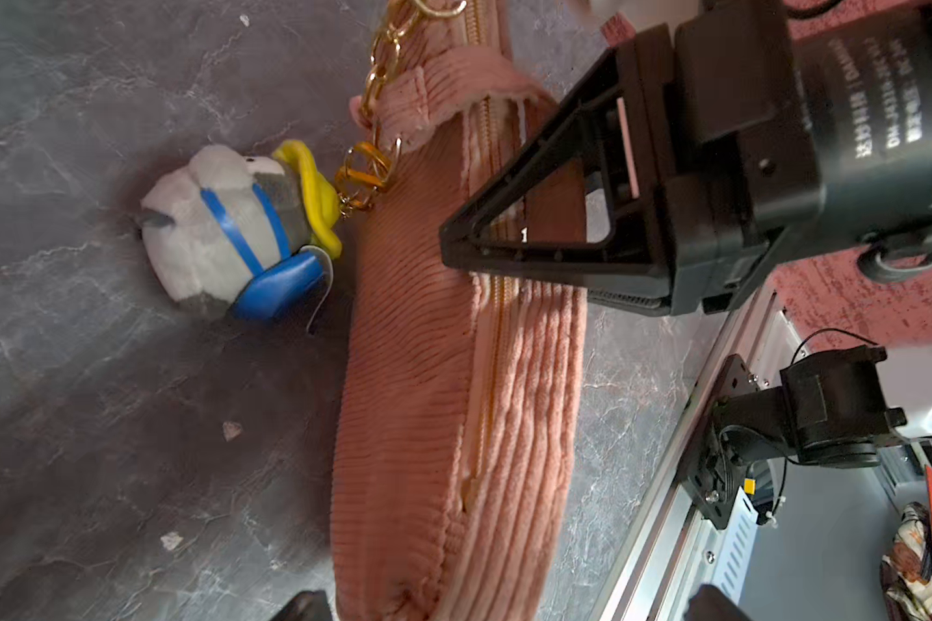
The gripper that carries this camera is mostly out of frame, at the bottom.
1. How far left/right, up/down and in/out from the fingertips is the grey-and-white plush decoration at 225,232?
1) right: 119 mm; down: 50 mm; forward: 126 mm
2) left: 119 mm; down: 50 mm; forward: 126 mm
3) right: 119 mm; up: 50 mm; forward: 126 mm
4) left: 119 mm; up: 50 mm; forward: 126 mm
4
